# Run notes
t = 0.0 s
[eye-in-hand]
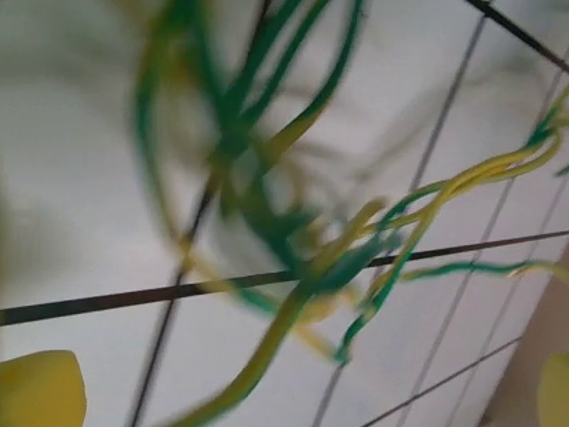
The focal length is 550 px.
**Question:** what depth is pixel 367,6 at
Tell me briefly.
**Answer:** Roughly 14 cm from the viewpoint.

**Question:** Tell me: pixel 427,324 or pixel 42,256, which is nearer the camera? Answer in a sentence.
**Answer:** Pixel 42,256 is closest.

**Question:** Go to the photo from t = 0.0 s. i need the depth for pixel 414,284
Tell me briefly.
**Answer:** Depth: 25 cm.

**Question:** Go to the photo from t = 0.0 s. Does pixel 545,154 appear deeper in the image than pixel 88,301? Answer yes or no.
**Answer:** Yes.

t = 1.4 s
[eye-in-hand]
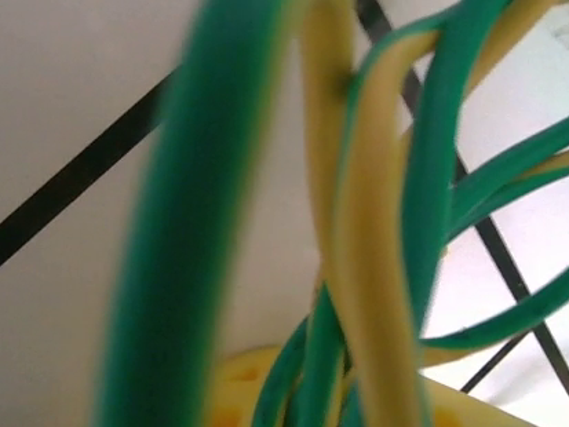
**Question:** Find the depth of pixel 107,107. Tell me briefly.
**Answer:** 6 cm or so.

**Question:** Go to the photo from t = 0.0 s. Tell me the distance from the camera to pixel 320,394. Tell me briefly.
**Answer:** Around 23 cm.

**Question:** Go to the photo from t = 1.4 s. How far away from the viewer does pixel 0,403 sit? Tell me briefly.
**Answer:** About 7 cm from the camera.

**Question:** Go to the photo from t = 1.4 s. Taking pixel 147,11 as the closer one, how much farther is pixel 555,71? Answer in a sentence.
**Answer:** That's about 3 cm.

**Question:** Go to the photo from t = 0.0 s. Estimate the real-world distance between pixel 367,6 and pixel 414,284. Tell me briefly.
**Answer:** Straight line: 14 cm.

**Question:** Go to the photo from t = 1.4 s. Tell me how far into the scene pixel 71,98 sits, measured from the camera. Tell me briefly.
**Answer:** Roughly 6 cm.

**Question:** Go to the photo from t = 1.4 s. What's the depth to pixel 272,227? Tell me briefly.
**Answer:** Roughly 8 cm from the viewpoint.

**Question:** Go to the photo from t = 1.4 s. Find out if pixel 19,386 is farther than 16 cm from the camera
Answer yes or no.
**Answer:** No.

